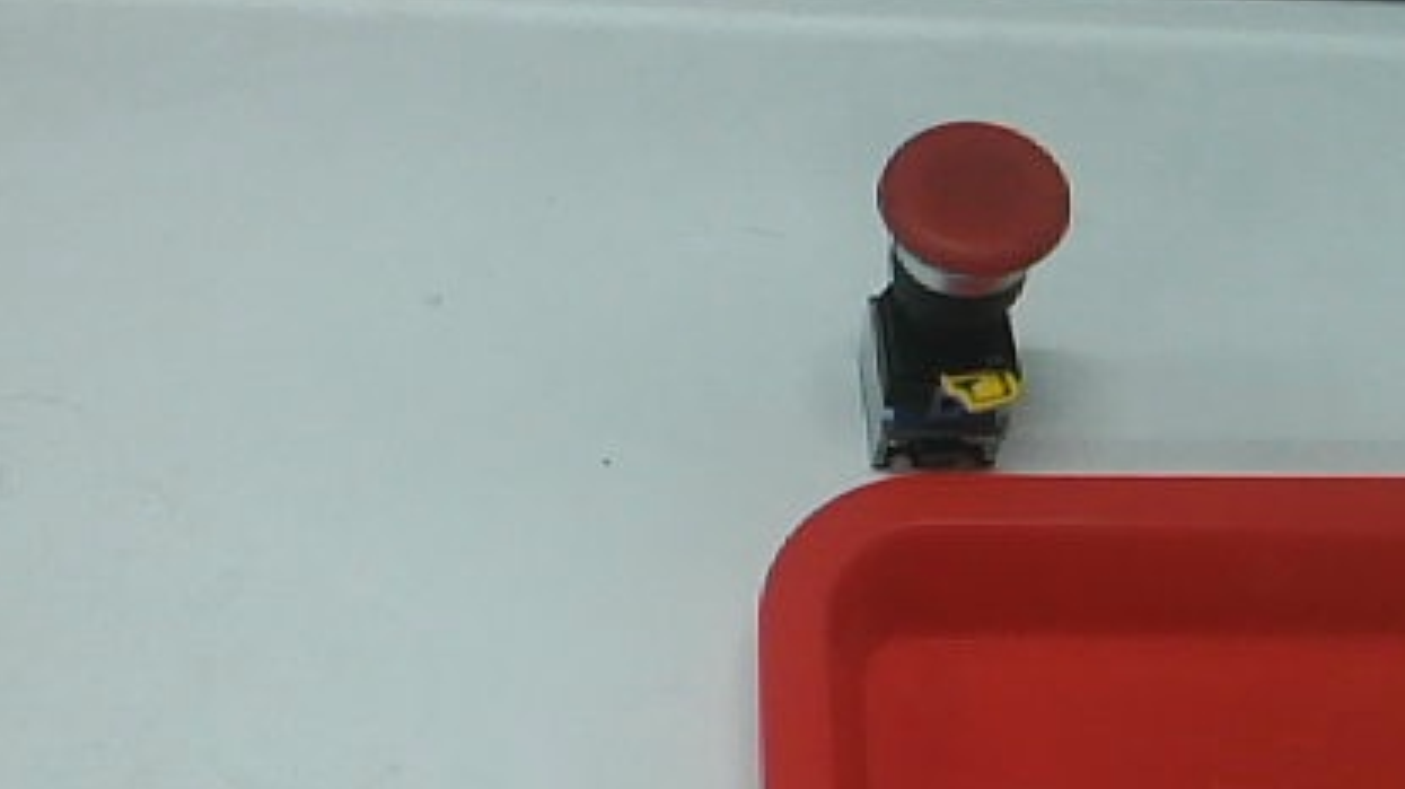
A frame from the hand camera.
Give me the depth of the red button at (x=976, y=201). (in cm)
It's roughly 33.2 cm from the lens.
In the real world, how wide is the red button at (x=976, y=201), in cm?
I'd say 3.8 cm.
